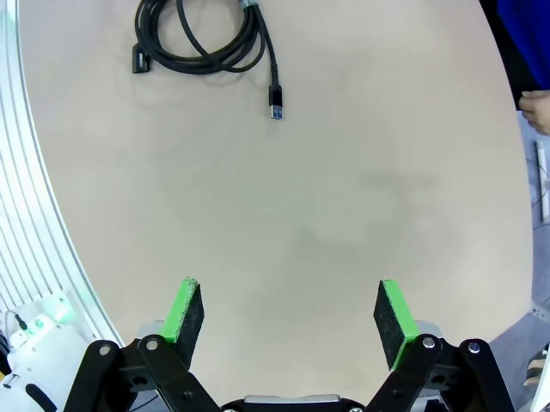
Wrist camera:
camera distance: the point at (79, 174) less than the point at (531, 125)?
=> Yes
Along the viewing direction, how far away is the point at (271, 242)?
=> ~32.4 cm
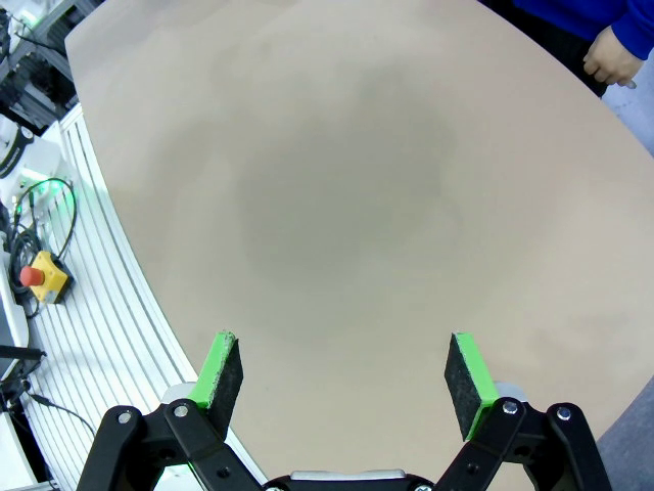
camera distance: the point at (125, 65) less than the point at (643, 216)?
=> No
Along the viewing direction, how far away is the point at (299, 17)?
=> ~47.6 cm
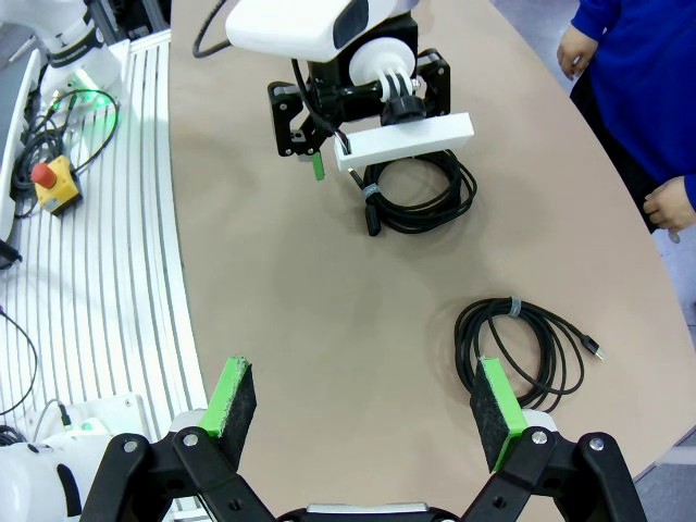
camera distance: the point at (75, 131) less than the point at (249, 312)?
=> No
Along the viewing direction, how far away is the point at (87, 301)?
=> ~54.3 cm
